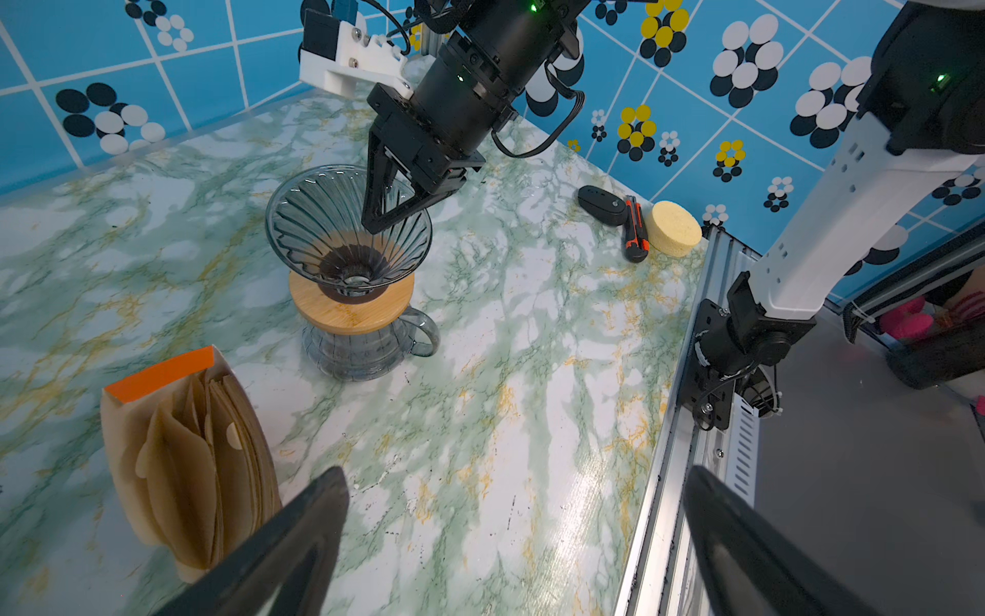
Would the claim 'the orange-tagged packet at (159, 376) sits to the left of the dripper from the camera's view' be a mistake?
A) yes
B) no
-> B
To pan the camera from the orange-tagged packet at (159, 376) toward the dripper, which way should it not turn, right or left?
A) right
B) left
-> B
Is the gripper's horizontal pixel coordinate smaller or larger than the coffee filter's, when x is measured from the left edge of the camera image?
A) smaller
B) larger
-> B
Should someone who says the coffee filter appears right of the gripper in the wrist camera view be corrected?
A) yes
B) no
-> A
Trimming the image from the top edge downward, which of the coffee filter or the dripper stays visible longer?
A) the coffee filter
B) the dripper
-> A
